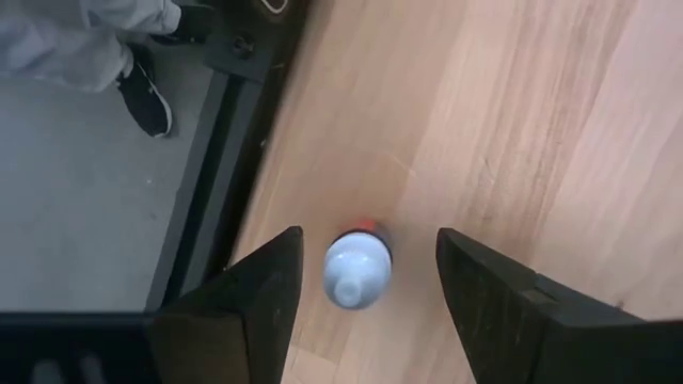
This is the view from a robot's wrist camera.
the dark frame rail at <197, 214> depth along approach from the jaw tips	2.1 cm
TCP lateral offset to the dark frame rail at <197, 214>	left 6.4 cm
